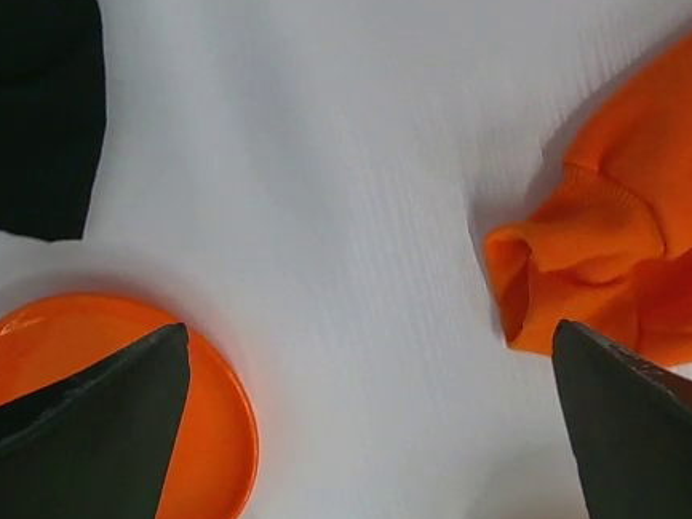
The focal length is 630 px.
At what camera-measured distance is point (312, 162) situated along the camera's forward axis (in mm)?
283

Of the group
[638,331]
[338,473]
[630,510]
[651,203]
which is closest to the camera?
[630,510]

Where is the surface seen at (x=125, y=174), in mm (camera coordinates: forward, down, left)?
(290, -39, 100)

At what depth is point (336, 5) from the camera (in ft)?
0.874

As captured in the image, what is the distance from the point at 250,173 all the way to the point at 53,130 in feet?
0.281

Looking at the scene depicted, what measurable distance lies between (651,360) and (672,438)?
190 mm

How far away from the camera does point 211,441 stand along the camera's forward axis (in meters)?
0.309

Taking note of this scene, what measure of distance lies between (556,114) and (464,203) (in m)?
0.056

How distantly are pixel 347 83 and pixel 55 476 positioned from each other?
0.217m

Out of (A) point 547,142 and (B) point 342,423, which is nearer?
(A) point 547,142

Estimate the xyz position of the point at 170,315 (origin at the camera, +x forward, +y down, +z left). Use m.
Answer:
(0.299, 0.026, 0.083)

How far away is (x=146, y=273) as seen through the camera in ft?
0.987

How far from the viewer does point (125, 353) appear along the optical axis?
4.96 inches

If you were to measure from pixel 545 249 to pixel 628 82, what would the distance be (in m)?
0.080

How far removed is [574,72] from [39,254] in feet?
0.850

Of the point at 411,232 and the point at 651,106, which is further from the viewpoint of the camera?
the point at 411,232

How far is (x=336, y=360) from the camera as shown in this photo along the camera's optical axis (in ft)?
0.999

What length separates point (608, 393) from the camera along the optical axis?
11.3cm

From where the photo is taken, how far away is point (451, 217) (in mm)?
284

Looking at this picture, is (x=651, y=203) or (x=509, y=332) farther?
(x=509, y=332)

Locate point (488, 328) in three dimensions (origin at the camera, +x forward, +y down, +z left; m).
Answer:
(0.295, 0.033, -0.068)

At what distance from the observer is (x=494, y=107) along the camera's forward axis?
27.1 cm

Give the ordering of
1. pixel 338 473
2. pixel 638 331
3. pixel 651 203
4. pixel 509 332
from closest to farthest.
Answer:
pixel 651 203 < pixel 638 331 < pixel 509 332 < pixel 338 473
